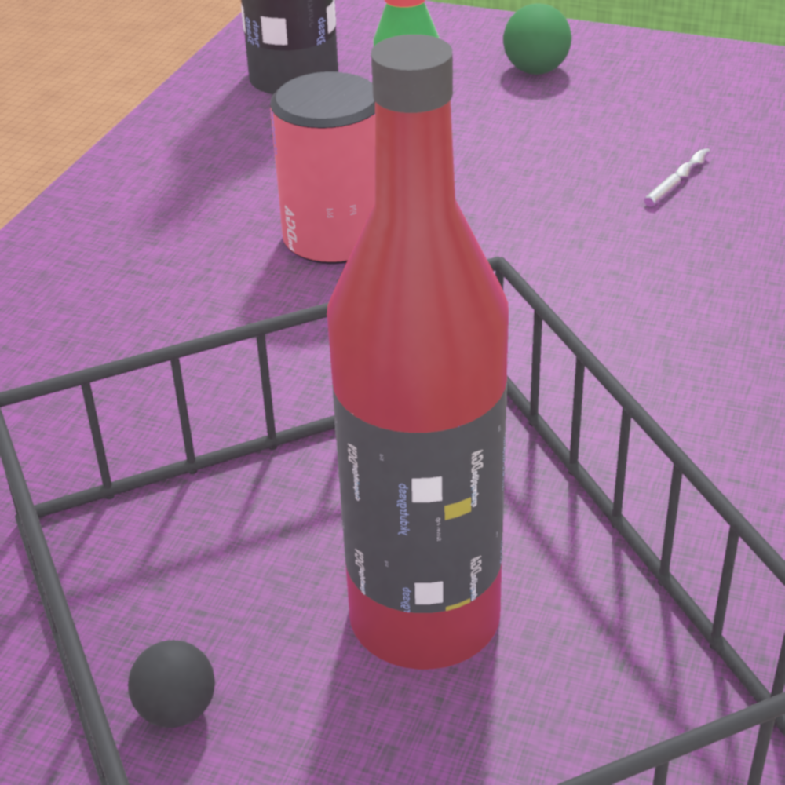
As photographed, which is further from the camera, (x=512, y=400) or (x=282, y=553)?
(x=512, y=400)

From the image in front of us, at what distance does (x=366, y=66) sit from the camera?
117.8 centimetres

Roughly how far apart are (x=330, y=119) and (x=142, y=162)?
9.48 inches

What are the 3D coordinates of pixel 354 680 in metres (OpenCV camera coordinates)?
(-0.018, 0.138, 0.662)

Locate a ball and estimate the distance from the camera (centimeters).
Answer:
[171,684], 61.9 centimeters

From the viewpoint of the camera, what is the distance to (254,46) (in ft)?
3.69

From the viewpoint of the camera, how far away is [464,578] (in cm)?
63.3

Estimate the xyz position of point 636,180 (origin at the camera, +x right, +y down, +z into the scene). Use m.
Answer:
(0.179, -0.155, 1.016)

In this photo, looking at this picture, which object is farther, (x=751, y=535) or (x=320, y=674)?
(x=320, y=674)

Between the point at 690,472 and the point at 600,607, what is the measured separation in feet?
0.31

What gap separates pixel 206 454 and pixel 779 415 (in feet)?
1.09

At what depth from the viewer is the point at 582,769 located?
2.029ft

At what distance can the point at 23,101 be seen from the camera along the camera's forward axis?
2786 mm

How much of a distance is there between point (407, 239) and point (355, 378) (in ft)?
0.22

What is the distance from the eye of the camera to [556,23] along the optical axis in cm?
111.9

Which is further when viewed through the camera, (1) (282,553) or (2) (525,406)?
(2) (525,406)

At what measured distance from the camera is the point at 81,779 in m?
0.62

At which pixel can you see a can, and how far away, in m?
(324,162), 0.889 m

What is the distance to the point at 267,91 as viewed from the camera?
45.00 inches
